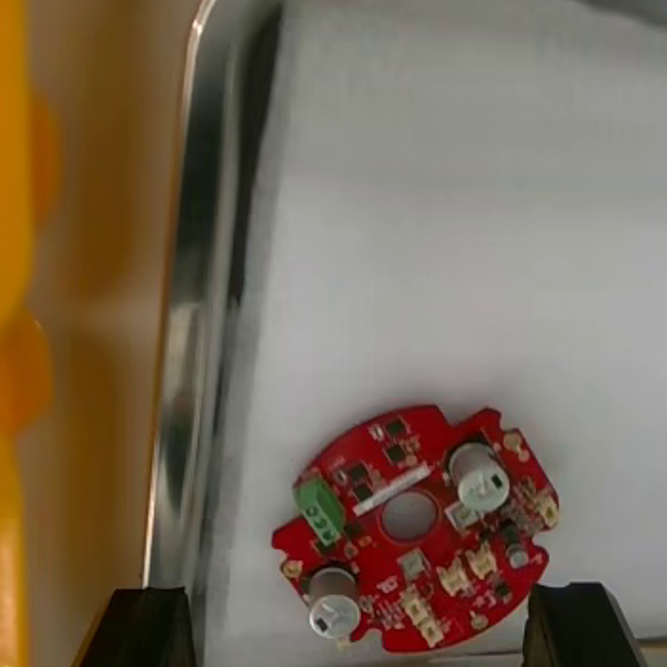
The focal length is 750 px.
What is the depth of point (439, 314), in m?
0.233
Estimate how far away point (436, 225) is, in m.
0.222
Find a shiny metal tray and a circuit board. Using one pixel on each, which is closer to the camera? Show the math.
Shiny metal tray: pixel (234, 40), depth ≈ 17.1 cm
Circuit board: pixel (415, 527), depth ≈ 25.0 cm
Compare the depths: 17.1 < 25.0
Answer: shiny metal tray
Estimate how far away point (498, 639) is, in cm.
28.1
